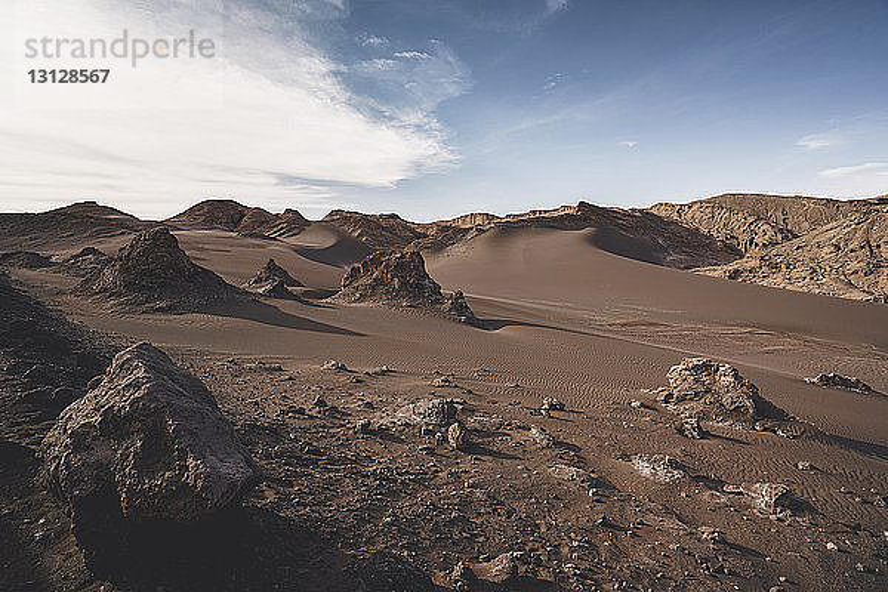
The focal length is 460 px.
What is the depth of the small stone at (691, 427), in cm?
527.0
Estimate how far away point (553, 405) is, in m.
5.89
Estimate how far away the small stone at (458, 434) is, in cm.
451.6
